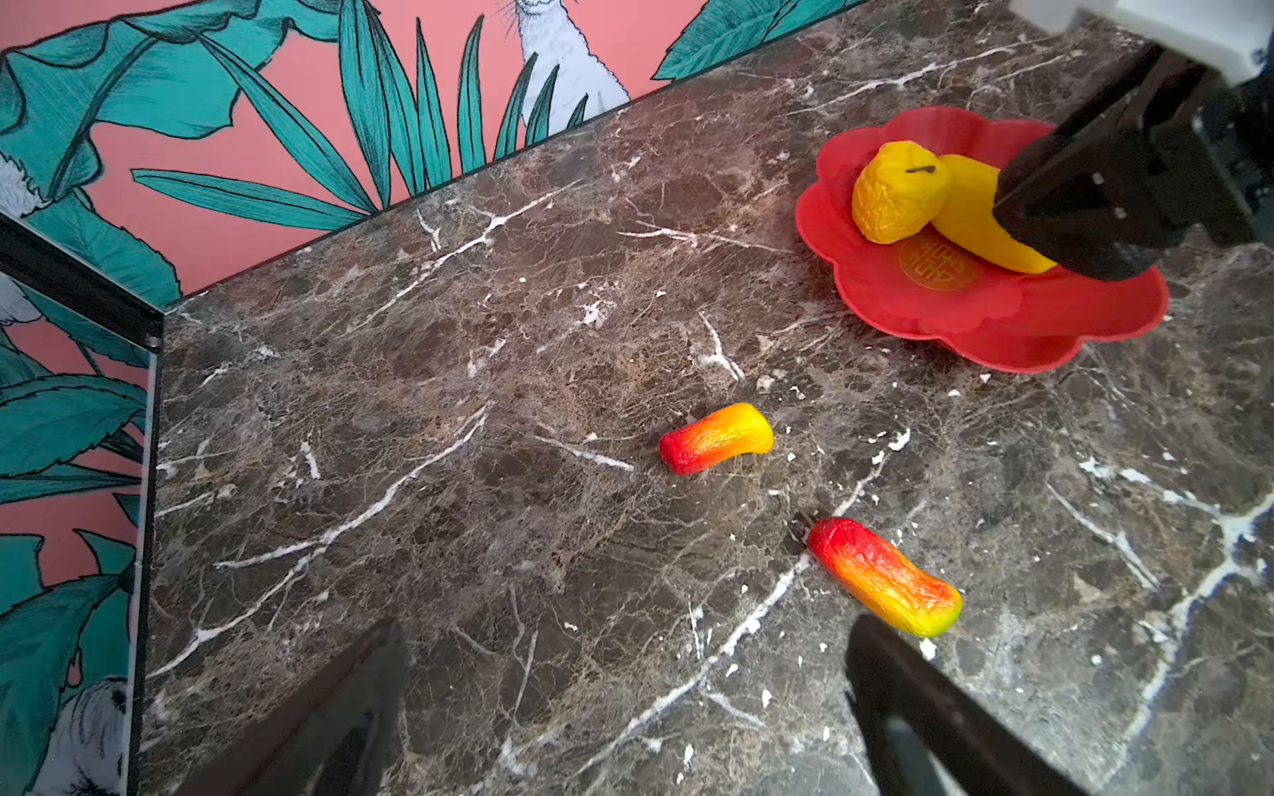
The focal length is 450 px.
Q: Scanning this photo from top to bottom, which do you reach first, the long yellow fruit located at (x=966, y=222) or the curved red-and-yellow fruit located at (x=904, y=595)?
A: the long yellow fruit
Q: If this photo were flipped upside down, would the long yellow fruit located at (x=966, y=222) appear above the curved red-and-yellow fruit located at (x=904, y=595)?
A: no
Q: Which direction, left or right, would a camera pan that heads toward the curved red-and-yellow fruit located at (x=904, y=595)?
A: right
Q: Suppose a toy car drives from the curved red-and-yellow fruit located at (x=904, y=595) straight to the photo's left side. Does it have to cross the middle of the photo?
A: yes
